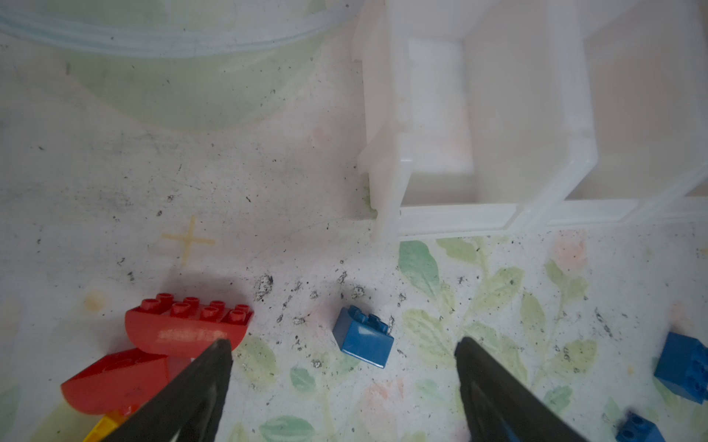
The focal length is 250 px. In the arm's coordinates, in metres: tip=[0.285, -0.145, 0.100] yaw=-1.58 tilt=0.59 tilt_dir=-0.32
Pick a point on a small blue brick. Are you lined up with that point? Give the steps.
Small blue brick: at (360, 332)
Where the gripper would land: (322, 298)
Error right in the image ~ 0.021 m
Error up in the image ~ -0.014 m
Image right, in the arm's axes = (cos(yaw), sin(yaw)) = (cos(-1.58), sin(-1.58)) = (-0.009, -1.000)
Image up, in the arm's axes = (-sin(yaw), cos(yaw)) = (1.000, -0.009)
Move = error right * image right + error up * image up = 0.021 * (-0.009, -1.000) + (-0.014) * (1.000, -0.009) = (-0.014, -0.021) m
Target = tip + move = (0.285, -0.145) + (-0.014, -0.021) = (0.271, -0.166) m
Length of the move = sqrt((-0.014)**2 + (-0.021)**2) = 0.025 m
Lined up (within 0.02 m)? 0.025 >= 0.02, so no
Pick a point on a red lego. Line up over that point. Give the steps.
Red lego: at (168, 327)
Where the gripper would land: (322, 298)
Error right in the image ~ -0.089 m
Error up in the image ~ -0.004 m
Image right, in the arm's axes = (cos(yaw), sin(yaw)) = (cos(-1.58), sin(-1.58)) = (-0.009, -1.000)
Image up, in the arm's axes = (-sin(yaw), cos(yaw)) = (1.000, -0.009)
Move = error right * image right + error up * image up = -0.089 * (-0.009, -1.000) + (-0.004) * (1.000, -0.009) = (-0.003, 0.089) m
Target = tip + move = (0.285, -0.145) + (-0.003, 0.089) = (0.282, -0.056) m
Length of the move = sqrt((-0.003)**2 + 0.089**2) = 0.089 m
Lined up to begin with (within 0.02 m)? 0.089 >= 0.02, so no
